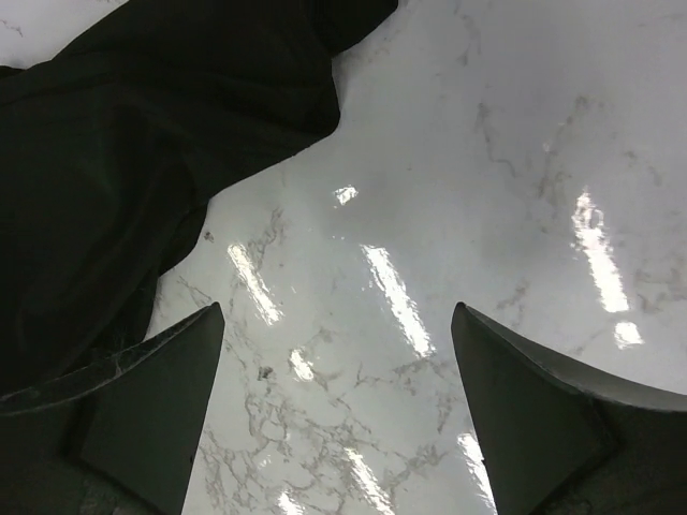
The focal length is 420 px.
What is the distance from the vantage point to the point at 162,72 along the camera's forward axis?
0.166m

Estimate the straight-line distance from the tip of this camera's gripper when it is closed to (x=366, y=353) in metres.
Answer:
0.064

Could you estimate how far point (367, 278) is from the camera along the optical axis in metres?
0.191

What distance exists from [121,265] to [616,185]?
217 mm

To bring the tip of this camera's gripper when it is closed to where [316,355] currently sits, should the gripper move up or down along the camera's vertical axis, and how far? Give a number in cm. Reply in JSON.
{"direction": "down", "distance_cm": 3.0}

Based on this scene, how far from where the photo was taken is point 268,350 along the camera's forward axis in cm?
22.8

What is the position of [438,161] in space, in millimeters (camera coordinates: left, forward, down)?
(-37, 162, -38)

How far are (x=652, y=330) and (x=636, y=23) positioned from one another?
0.351 ft

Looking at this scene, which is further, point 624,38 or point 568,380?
point 624,38

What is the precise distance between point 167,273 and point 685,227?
0.768 ft

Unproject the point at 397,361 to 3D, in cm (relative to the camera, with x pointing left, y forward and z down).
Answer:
(-2.7, 20.1, 4.9)

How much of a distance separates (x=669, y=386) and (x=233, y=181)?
0.200 metres

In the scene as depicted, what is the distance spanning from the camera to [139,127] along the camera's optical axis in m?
0.177

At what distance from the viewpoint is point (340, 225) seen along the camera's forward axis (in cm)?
18.6

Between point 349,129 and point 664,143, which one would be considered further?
point 349,129

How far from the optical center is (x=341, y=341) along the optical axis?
0.685ft

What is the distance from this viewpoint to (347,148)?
17.2 centimetres

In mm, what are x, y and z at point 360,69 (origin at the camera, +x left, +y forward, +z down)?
(-7, 160, -72)

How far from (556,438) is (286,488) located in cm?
23.4

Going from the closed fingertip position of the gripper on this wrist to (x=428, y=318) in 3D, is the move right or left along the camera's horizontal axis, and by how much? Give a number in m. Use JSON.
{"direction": "right", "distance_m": 0.041}

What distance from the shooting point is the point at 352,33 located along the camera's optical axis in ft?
0.504

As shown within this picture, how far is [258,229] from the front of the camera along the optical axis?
202 mm

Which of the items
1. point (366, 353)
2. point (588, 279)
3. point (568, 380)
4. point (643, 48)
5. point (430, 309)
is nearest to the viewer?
point (568, 380)

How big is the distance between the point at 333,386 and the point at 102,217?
0.142 m

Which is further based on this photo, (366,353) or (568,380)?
(366,353)

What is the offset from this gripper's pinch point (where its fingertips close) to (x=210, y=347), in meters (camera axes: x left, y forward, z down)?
(0.040, -0.014, 0.008)

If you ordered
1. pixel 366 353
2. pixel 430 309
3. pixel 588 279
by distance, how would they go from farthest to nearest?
pixel 366 353, pixel 430 309, pixel 588 279
